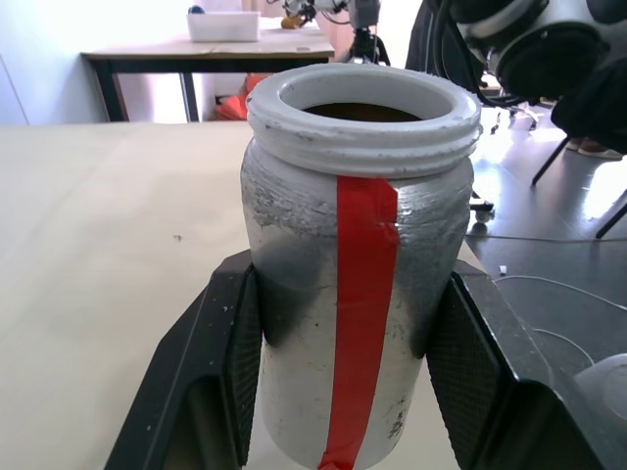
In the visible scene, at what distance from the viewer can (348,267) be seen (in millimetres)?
63

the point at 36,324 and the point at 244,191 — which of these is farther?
the point at 36,324

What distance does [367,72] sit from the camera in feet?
0.25

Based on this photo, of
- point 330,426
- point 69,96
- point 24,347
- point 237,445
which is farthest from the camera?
point 69,96

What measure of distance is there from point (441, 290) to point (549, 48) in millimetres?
274

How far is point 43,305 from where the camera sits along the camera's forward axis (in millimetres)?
286

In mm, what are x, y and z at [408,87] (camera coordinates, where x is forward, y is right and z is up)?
(77, 19, 30)

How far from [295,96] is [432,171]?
3.1 centimetres

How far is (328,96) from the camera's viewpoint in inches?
3.09

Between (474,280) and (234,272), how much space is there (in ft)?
0.15

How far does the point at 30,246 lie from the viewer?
35.1 cm

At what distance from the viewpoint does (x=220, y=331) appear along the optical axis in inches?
2.49

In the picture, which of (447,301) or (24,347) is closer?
(447,301)

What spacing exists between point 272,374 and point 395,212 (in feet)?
0.17

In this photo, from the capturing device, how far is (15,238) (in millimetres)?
362

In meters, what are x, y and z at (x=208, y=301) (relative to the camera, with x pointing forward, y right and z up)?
(0.070, -0.019, -0.012)

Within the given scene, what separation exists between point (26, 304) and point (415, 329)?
320 mm

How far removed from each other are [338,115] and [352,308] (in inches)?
1.60

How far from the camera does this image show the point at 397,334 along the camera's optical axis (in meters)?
0.07

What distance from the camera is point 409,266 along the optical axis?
6.4 cm

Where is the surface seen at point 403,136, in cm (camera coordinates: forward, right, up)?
(5.6, 1.3, 1.5)

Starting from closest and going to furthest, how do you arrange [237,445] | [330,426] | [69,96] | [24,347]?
1. [237,445]
2. [330,426]
3. [24,347]
4. [69,96]
